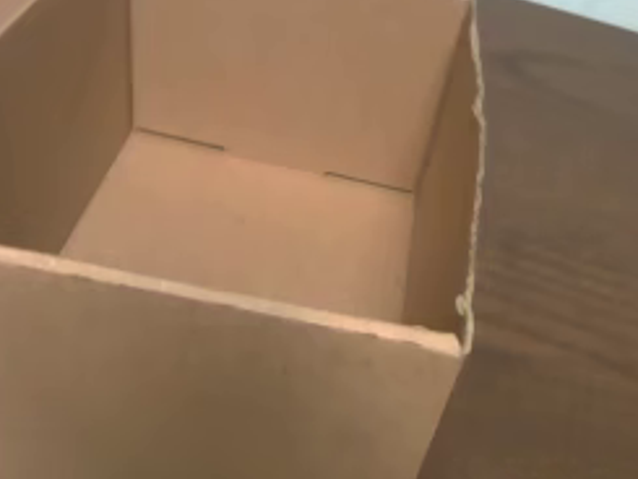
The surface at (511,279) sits 35.9 centimetres from the camera.
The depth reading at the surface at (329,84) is 36.3 centimetres.
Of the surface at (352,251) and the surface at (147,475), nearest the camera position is the surface at (147,475).
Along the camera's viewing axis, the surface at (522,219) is 39.3 centimetres out.
